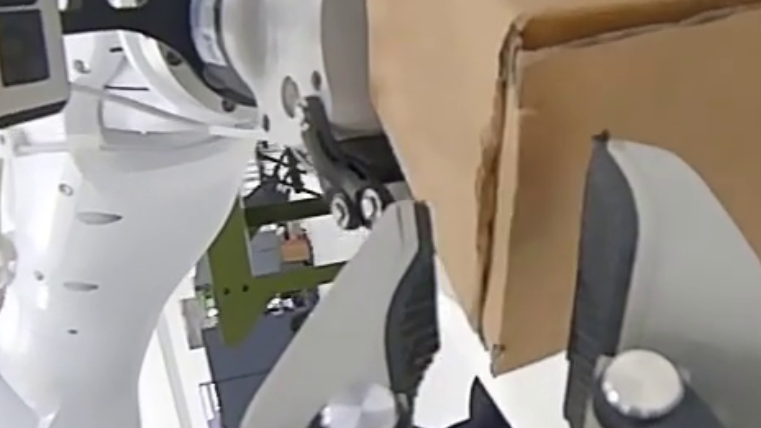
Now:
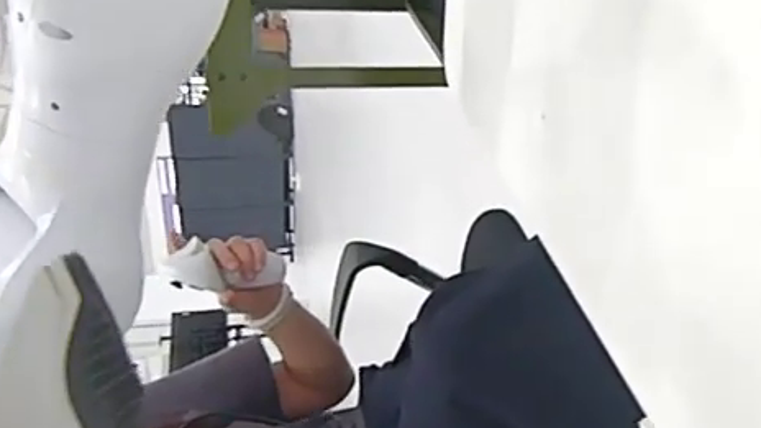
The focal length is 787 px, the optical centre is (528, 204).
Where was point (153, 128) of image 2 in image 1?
[149, 340]
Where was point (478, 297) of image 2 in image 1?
out of view
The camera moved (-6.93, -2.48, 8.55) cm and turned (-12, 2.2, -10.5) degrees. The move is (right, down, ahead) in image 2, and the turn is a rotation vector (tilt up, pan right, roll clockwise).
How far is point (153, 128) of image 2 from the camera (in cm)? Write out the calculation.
In image 1: (149, 340)
Lens distortion: small
Without the rotation = (149, 340) rotated by (12, -2.2, 10.5) degrees = (109, 101)
Parallax in x = 109 - 153 = -44 px
Pixels from centre = 109 - 528 = -419 px
Depth = (focal length * move right - pixels from centre * move ahead) / parallax = (787 * (-6.93) - (-419) * 8.55) / (-44) = (-5453.91 - (-3582.45)) / (-44) = -1871.46 / (-44) = 42.5 cm
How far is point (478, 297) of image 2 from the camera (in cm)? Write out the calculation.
In image 1: out of view, so can't triangulate
Estimated depth: about 62.3 cm
